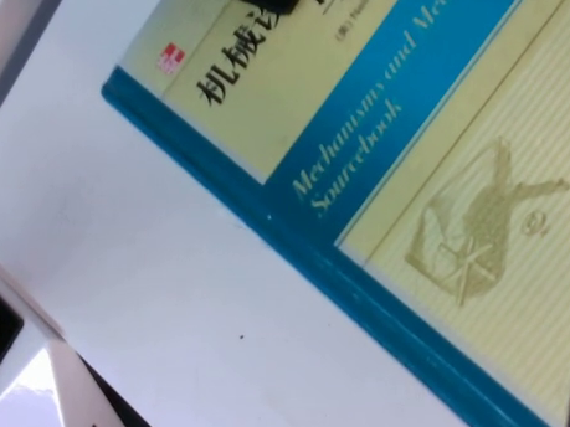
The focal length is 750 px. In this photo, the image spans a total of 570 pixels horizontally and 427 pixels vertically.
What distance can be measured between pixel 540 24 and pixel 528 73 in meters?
0.02

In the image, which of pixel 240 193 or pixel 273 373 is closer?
pixel 240 193

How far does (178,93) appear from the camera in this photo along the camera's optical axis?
1.061 feet

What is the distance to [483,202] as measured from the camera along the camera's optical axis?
257 millimetres

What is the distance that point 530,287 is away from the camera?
0.797ft

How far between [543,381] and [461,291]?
0.04 meters

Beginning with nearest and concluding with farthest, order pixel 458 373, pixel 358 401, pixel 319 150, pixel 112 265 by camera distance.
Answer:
pixel 458 373 → pixel 319 150 → pixel 358 401 → pixel 112 265

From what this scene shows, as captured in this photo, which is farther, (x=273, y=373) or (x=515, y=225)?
(x=273, y=373)

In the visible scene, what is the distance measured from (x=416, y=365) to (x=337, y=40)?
0.423ft

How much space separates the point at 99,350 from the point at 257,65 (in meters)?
0.27

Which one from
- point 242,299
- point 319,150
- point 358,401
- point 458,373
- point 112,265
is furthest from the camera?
point 112,265

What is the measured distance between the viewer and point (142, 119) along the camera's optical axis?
0.33m

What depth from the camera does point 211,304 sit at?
0.46 meters

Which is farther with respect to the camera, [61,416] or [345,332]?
[61,416]

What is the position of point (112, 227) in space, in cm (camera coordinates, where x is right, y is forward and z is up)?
(-12.0, 53.3, -1.0)

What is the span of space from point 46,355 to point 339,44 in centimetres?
33.8

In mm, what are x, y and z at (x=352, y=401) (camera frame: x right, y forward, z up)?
(35, 393, -99)

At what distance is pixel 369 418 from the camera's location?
38.4 cm

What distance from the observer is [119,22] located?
590 millimetres

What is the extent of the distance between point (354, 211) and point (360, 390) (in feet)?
0.48

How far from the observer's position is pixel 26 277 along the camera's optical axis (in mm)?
570

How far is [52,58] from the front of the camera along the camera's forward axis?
62.5cm

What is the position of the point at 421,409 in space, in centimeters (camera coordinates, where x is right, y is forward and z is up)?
(6.8, 37.0, -9.7)
